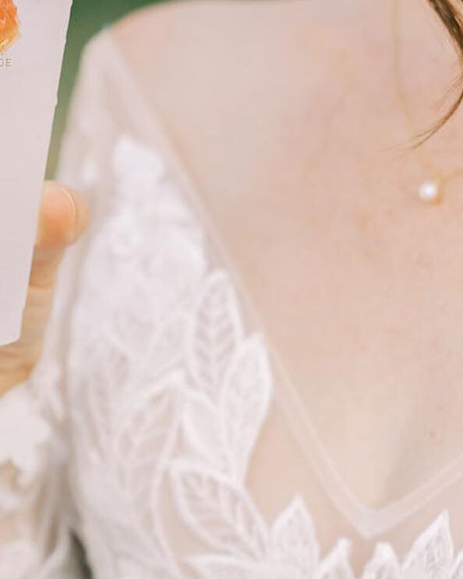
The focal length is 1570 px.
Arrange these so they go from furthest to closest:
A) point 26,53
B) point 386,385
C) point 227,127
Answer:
1. point 227,127
2. point 386,385
3. point 26,53

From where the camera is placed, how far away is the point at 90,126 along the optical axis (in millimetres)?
1810

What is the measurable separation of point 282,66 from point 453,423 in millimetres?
533

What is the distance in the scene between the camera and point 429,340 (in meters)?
1.46

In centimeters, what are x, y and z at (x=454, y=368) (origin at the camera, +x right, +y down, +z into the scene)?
(20, 7, 143)

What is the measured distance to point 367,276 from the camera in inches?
60.8

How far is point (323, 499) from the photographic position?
1.44m

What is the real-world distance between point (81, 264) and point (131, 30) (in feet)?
0.99

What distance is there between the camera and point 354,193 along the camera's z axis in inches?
63.6

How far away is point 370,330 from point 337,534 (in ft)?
0.66

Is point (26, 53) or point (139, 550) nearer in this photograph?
point (26, 53)

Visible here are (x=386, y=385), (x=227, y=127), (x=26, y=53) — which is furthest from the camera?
(x=227, y=127)

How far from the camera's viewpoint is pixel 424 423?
1.42 m

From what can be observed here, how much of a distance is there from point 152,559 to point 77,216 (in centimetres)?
41

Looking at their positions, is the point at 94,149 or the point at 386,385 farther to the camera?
the point at 94,149

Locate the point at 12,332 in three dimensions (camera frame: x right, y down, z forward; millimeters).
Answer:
(-176, 34, 1250)

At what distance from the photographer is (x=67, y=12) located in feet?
3.79

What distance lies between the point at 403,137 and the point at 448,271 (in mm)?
196

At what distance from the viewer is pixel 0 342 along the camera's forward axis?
124 cm

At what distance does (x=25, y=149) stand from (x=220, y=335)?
45 cm

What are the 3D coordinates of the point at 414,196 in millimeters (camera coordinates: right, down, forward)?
(183, -93, 1580)

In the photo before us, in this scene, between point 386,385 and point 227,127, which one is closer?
point 386,385

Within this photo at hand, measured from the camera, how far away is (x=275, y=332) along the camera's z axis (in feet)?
5.09
